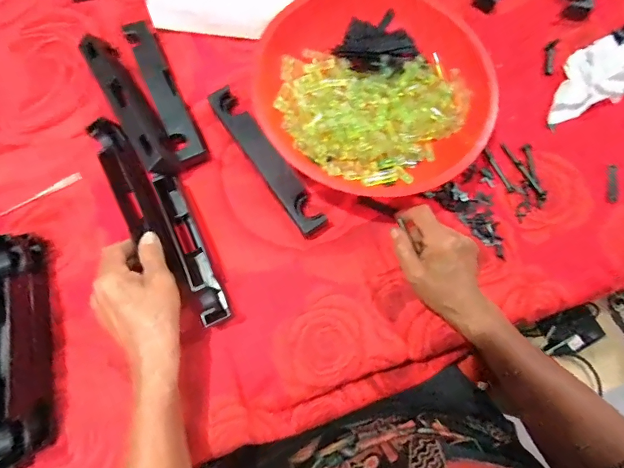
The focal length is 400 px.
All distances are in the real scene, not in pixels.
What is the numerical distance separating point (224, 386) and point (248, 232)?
0.495ft

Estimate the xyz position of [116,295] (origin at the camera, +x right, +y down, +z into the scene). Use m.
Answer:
(-0.162, 0.050, 0.339)

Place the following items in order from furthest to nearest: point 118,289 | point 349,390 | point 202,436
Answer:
1. point 349,390
2. point 202,436
3. point 118,289

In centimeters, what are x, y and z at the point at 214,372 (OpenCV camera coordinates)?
(-9.3, 13.1, 39.3)

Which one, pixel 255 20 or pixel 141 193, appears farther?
pixel 255 20

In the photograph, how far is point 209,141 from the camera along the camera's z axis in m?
0.46

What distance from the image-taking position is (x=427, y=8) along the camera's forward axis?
43.9 centimetres

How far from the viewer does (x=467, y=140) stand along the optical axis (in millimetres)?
420

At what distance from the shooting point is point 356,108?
1.468ft

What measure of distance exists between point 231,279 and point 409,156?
0.23 metres

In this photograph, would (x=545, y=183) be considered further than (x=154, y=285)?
Yes

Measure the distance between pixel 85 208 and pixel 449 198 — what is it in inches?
15.85

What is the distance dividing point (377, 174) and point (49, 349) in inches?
14.45

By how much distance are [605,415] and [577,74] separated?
38.0cm

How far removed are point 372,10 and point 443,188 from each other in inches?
8.90

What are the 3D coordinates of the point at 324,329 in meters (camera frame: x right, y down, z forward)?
(0.013, 0.096, 0.412)

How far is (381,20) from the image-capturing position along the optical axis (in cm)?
46.2

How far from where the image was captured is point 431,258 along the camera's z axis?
14.94 inches

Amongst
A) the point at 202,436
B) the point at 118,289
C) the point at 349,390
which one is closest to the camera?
the point at 118,289

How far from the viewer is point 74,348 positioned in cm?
39.8

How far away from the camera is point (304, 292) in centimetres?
41.8

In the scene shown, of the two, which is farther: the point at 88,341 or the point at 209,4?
the point at 209,4

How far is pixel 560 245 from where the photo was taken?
44.3cm
